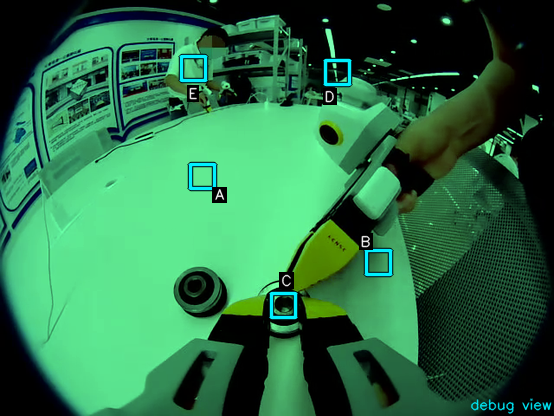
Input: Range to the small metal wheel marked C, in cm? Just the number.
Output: 12.2
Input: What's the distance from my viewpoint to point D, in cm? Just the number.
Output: 405.6
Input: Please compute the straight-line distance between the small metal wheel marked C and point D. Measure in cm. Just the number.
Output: 597.1
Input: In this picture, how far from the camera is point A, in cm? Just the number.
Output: 30.7
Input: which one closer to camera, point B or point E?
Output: point B
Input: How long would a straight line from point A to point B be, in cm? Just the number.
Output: 30.6
